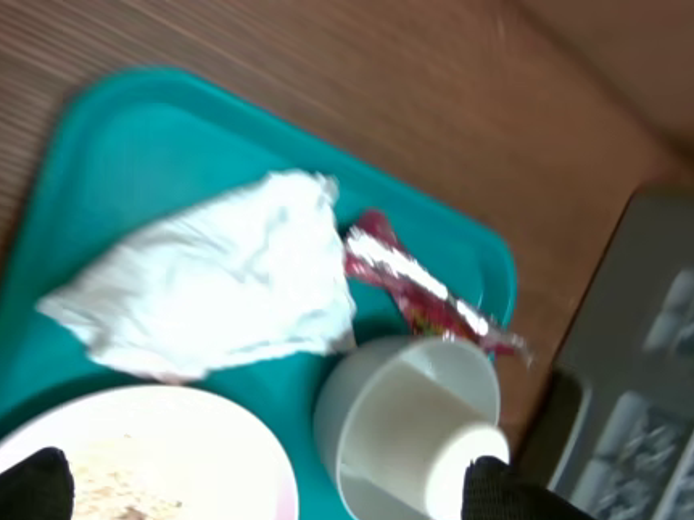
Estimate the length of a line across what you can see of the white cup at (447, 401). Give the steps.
Actual size ≈ 9.8 cm
Edge pixels: (392, 494), (479, 349)
Size in the image = √((479 − 392)² + (494 − 349)²) = 169 px
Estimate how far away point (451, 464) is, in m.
0.26
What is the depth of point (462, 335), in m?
0.34
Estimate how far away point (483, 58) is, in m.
0.33
